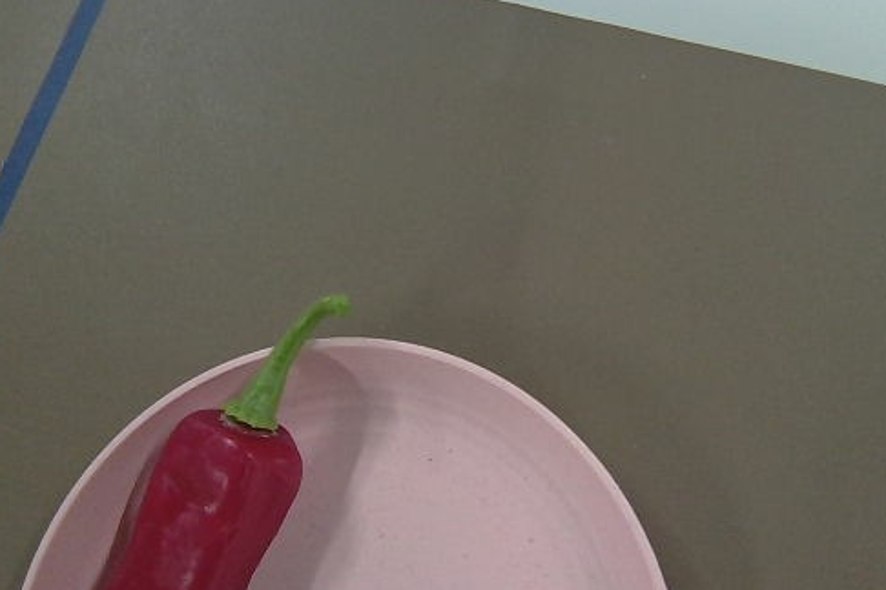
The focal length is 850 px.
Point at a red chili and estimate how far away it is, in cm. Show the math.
Pixel: (226, 472)
Edges: (150, 475), (273, 536)
Apparent size = √((273 − 150)² + (536 − 475)²) = 137 px
True size ≈ 4.2 cm
Distance = focal length × true size / apparent size = 850 × 4.2 / 137 = 26.1 cm
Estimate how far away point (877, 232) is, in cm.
29.0
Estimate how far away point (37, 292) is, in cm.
32.0
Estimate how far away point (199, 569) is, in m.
0.25
